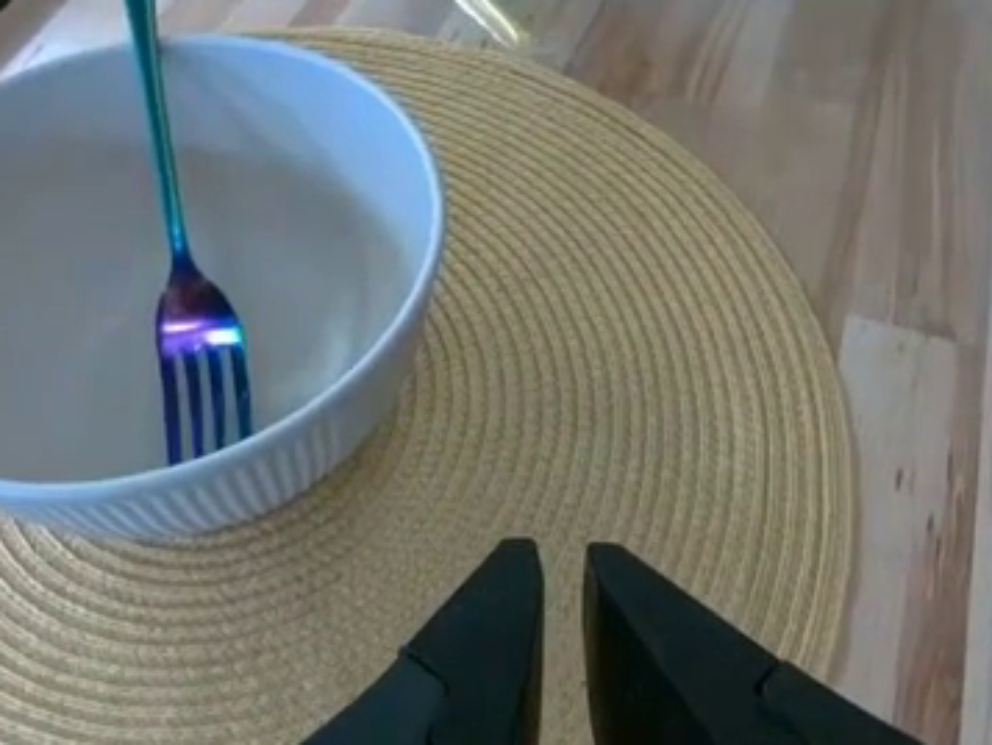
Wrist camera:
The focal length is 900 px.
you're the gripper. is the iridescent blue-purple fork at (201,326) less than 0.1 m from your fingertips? nope
